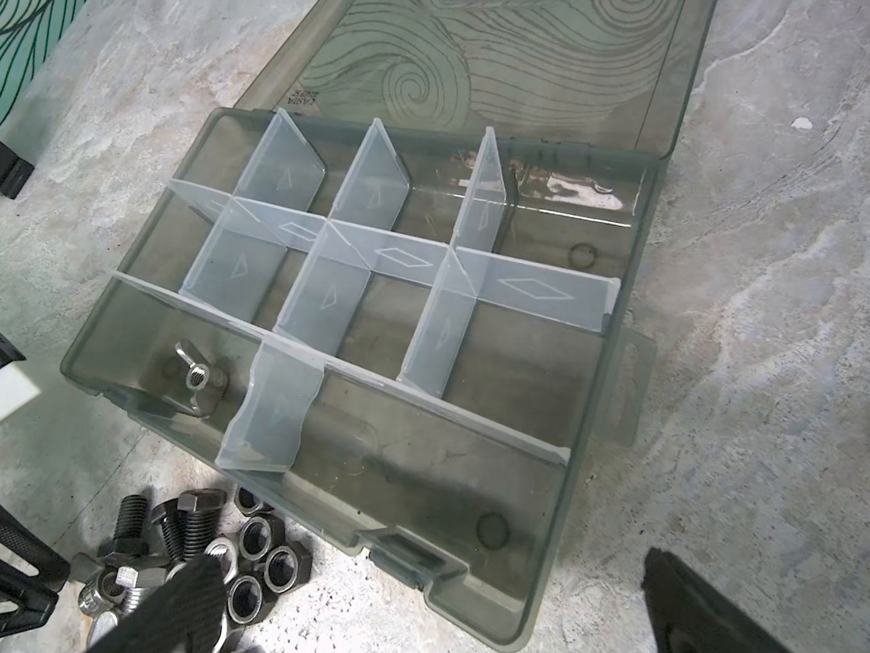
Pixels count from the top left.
### After turning the picture upside down, would the black nut at [288, 561] end up nearer the bottom edge than the lid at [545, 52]?
no

### Is pulling the lid to the right in the photo a way to move it away from the black nut at [288, 561]?
yes

### A person facing toward the camera: which side of the lid is the black nut at [288, 561] on for them, left or right?
right

